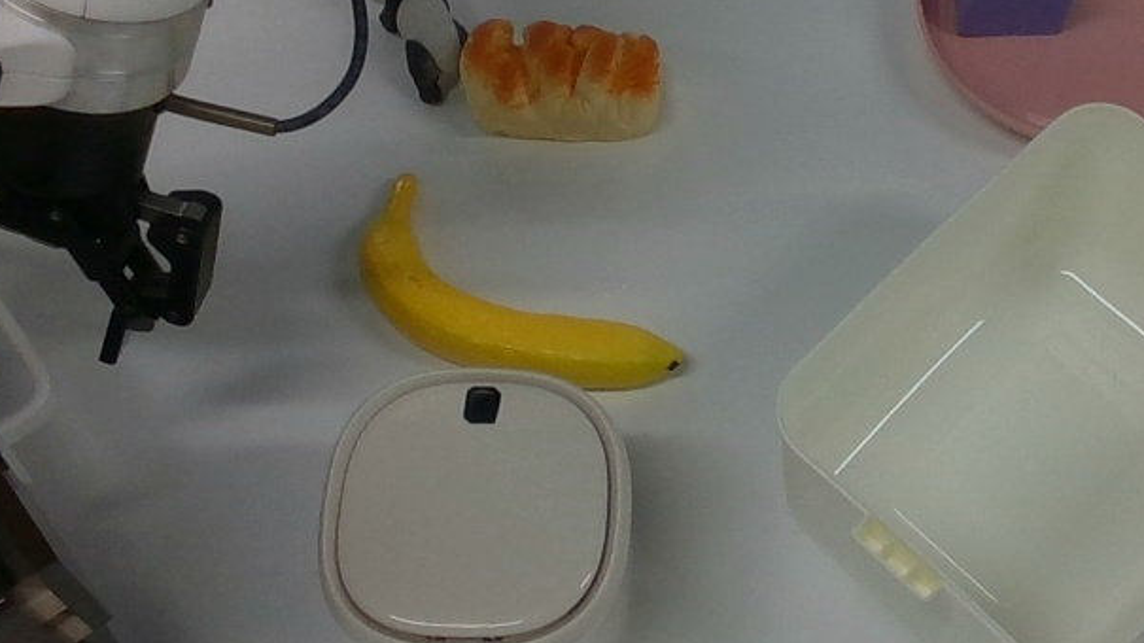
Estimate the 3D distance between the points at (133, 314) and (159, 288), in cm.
1.7
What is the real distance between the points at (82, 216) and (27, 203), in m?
0.02
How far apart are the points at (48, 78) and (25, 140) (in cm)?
4.8
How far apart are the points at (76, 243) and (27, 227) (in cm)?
2.5
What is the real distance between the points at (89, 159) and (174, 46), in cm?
6.5
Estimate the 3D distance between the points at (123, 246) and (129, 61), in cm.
13.7
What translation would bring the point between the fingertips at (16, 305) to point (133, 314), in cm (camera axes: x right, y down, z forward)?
6.1, 0.4, -2.3
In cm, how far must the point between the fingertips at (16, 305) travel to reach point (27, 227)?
6.7
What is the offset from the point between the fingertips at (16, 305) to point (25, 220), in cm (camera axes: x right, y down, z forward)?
2.8, -3.5, -5.5
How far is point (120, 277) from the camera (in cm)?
72.1
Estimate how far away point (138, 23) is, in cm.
60.1
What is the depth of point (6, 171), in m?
0.65
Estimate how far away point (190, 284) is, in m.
0.72
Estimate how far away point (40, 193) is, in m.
0.66
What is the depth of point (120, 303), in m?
0.73
